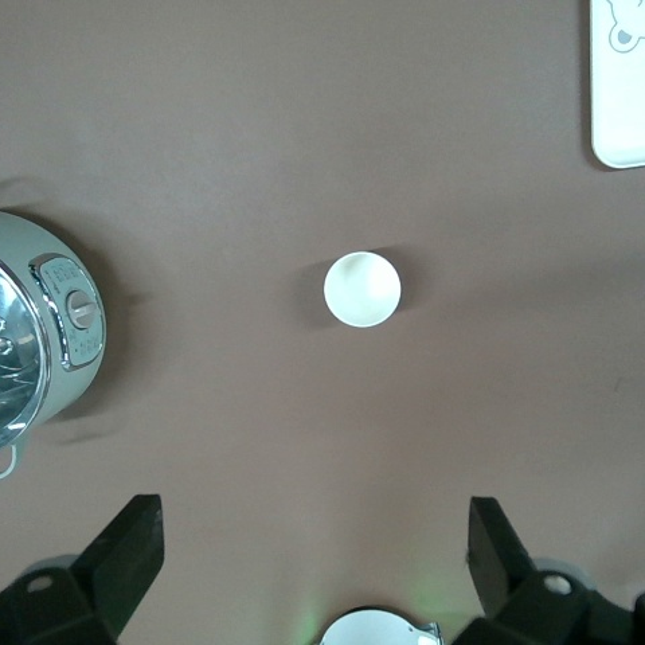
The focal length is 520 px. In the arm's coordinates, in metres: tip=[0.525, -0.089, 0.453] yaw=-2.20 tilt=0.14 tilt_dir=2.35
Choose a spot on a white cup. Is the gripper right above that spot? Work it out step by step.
White cup: pixel (363, 282)
Spot straight below the gripper: (347, 299)
Gap right in the picture: about 0.018 m
Gap up in the picture: about 0.017 m
Picture right, in the arm's axes = (cos(yaw), sin(yaw)) = (cos(-2.20), sin(-2.20)) = (-0.589, -0.808)
Picture up, in the arm's axes = (-sin(yaw), cos(yaw)) = (0.808, -0.589)
Move = gap right * picture right + gap up * picture up = 0.018 * (-0.589, -0.808) + 0.017 * (0.808, -0.589) = (0.003, -0.025) m
Goal = tip + move = (0.525, -0.089) + (0.003, -0.025) = (0.528, -0.114) m
Distance to move = sqrt(0.003^2 + (-0.025)^2) = 0.025 m
Lined up (within 0.02 m)? 0.025 >= 0.02, so no
